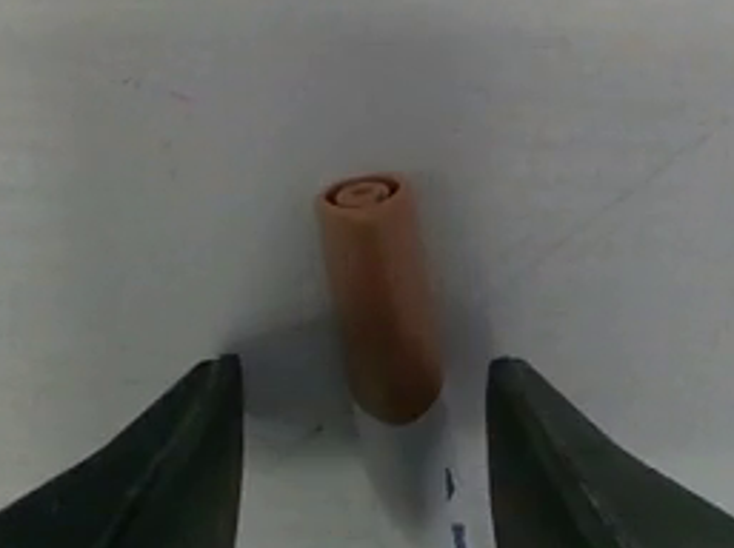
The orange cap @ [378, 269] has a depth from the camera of 14.3 cm.
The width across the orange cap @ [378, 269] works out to 1.2 cm.
